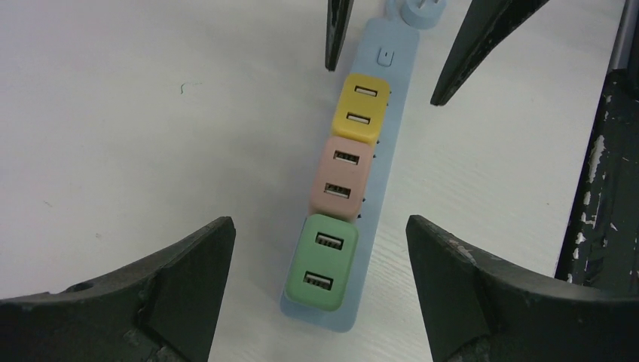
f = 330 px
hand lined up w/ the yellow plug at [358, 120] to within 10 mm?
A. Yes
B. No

B. No

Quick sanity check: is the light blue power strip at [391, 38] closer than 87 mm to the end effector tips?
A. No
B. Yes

A. No

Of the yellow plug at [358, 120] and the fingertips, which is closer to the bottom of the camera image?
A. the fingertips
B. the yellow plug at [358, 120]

A. the fingertips

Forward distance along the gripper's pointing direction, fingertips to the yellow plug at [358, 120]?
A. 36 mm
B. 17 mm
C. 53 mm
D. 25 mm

C. 53 mm

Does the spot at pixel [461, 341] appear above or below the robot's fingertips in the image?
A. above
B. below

B. below

